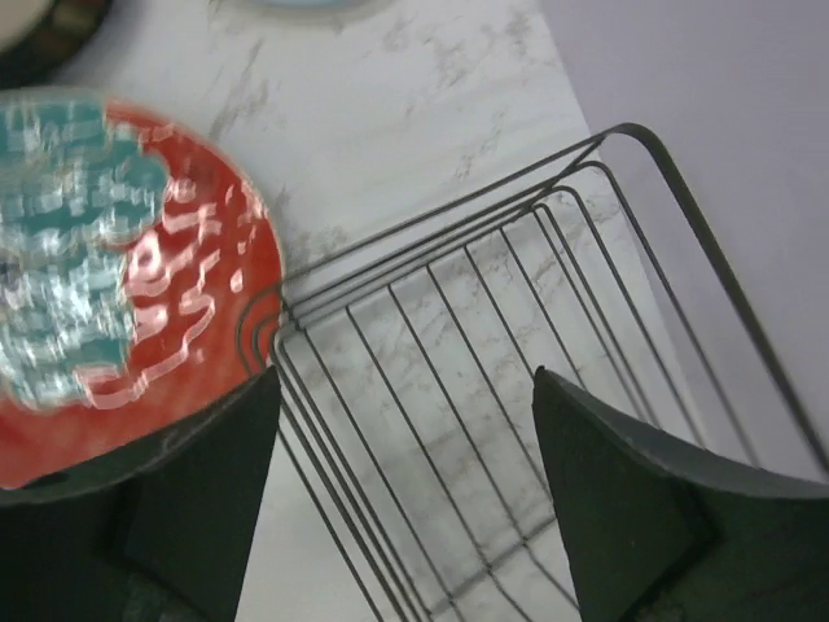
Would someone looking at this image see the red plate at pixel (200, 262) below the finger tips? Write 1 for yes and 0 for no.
0
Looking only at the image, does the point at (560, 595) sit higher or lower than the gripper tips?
lower
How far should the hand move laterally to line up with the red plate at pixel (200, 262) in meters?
left by 0.124 m
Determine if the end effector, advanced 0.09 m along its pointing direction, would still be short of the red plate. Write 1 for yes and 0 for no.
1
